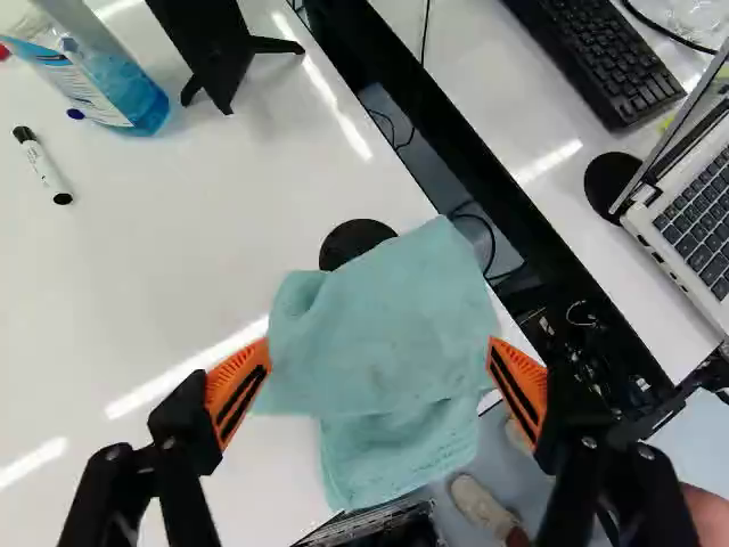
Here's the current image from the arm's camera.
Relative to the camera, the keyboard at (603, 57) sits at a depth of 0.297 m.
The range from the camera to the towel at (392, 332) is 0.235 m.
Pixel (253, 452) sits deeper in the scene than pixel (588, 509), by 0.166 m.
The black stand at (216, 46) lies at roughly 0.223 m from the camera.
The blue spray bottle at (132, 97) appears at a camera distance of 0.264 m.
